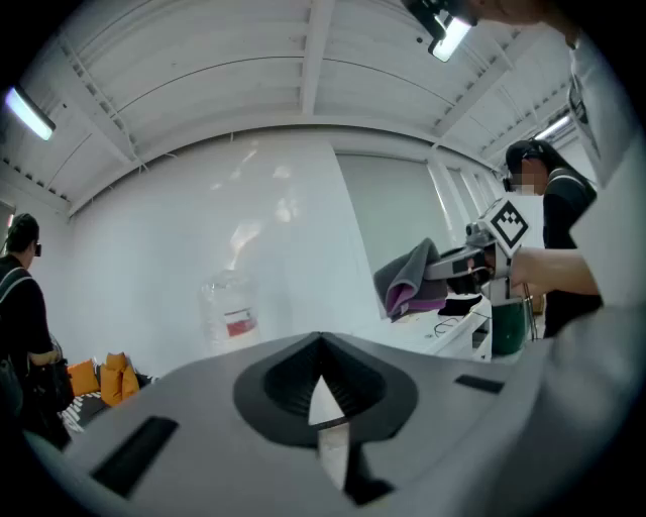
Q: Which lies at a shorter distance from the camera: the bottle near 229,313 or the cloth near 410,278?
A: the cloth
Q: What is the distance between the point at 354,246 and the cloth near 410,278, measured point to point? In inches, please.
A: roughly 38.0 in
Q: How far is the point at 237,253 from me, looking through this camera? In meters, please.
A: The camera is 1.009 m from the point at 237,253.
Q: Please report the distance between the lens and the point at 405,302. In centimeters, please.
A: Depth: 24.2 cm.
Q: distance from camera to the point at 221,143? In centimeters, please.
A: Looks like 115.8 cm.
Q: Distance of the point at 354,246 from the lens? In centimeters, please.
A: That's 115.7 cm.
